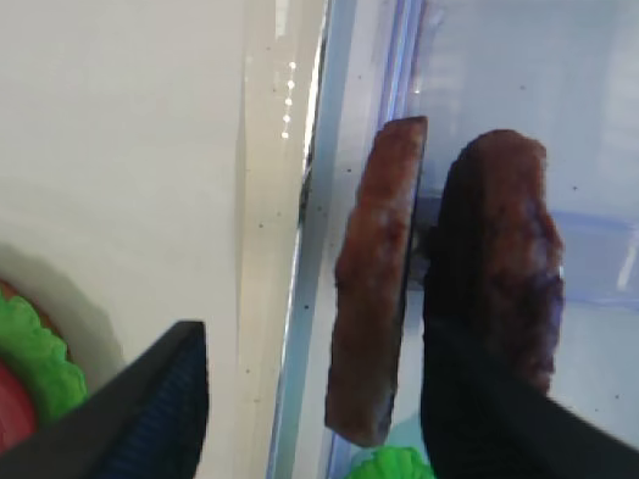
The camera is separated from the spot at pixel (538, 472) by 6.8 centimeters.
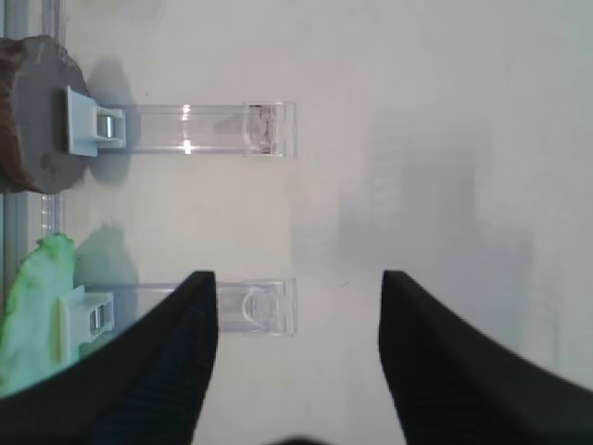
The camera is separated from the spot at pixel (72, 292) by 29.6 centimeters.
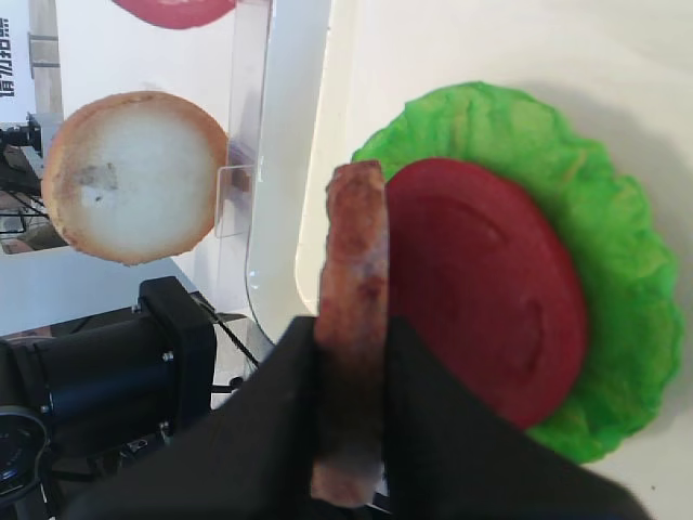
The camera is separated from the spot at pixel (134, 372) by 41.1 centimeters.
